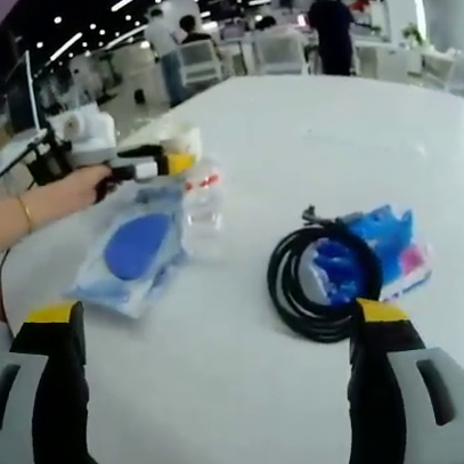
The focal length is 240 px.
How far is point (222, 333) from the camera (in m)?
0.190
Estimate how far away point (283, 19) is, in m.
2.399
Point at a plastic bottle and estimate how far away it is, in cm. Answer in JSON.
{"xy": [203, 187], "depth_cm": 28.0}
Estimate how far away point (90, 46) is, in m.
3.831
